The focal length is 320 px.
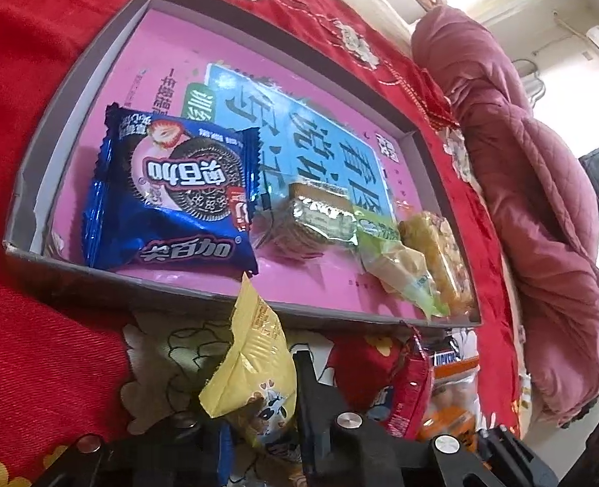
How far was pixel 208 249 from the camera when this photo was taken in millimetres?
110

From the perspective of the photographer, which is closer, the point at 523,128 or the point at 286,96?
the point at 286,96

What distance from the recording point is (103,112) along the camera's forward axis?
118mm

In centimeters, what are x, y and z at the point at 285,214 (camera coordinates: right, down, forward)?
(-0.6, -1.3, 14.6)

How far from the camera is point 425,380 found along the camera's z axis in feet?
0.42

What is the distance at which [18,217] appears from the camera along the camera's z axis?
5.9 cm

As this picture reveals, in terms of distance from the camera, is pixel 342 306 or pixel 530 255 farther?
pixel 530 255

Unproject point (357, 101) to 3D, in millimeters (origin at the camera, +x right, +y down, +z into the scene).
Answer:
(60, -142, 291)

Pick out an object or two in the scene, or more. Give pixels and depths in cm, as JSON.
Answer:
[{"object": "yellow snack packet", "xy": [253, 366], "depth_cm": 7.6}, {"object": "green packet", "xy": [395, 259], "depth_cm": 18.3}, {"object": "grey box", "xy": [30, 172], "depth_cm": 6.7}, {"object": "pink quilt", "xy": [535, 212], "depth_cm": 58.6}, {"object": "silver-wrapped biscuit", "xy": [318, 218], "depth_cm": 14.8}, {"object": "yellow snack bag", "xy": [437, 249], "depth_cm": 22.0}]

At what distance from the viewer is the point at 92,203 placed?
0.289 ft

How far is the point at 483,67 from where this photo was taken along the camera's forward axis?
1.926ft

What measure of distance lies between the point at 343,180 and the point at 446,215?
128mm

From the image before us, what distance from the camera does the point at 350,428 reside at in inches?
2.81

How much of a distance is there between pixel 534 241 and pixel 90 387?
0.72 meters

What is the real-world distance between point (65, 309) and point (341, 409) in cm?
9.1

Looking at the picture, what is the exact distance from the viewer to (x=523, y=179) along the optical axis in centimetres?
61.8

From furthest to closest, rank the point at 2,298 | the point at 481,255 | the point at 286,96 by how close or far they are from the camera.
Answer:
the point at 481,255
the point at 286,96
the point at 2,298

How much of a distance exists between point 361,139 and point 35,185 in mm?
258
